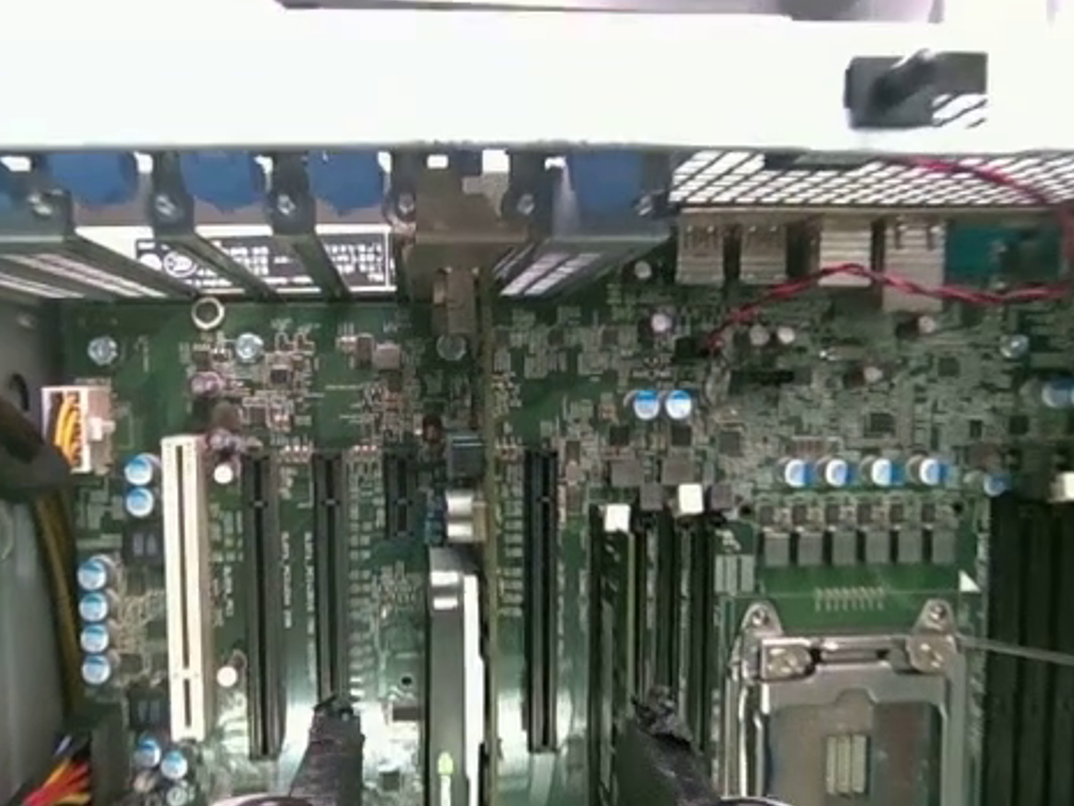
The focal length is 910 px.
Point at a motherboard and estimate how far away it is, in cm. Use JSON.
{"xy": [578, 504], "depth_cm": 27.0}
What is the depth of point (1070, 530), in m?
0.275
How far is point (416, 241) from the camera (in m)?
0.159
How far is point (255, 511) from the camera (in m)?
0.261
